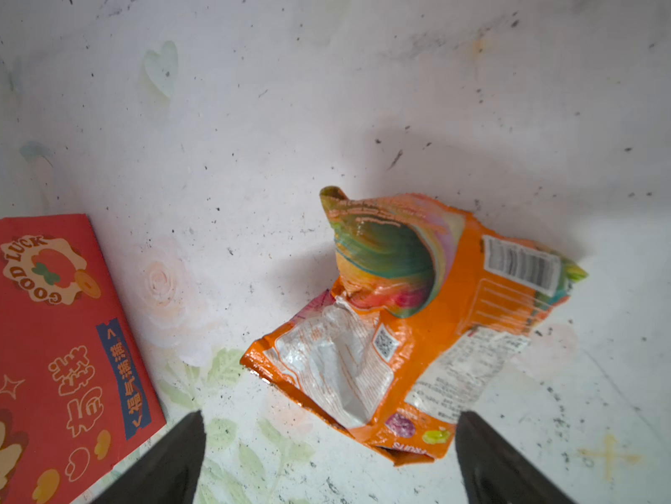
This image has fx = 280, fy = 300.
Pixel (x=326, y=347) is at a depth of 140 millimetres.
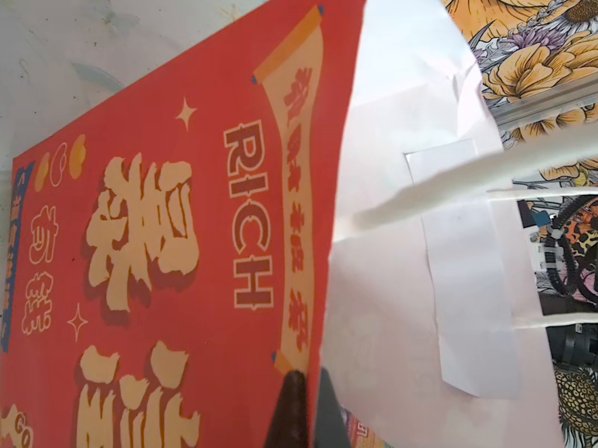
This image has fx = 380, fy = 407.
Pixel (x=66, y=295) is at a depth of 180 millimetres.
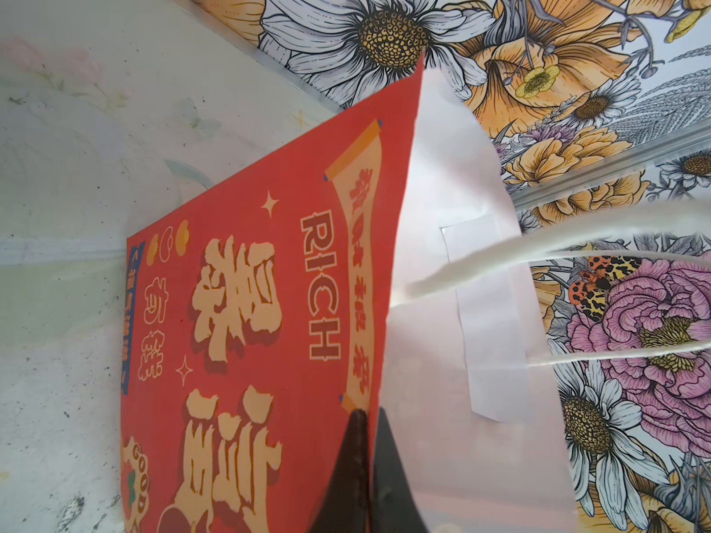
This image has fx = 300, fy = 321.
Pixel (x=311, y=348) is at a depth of 103 millimetres.
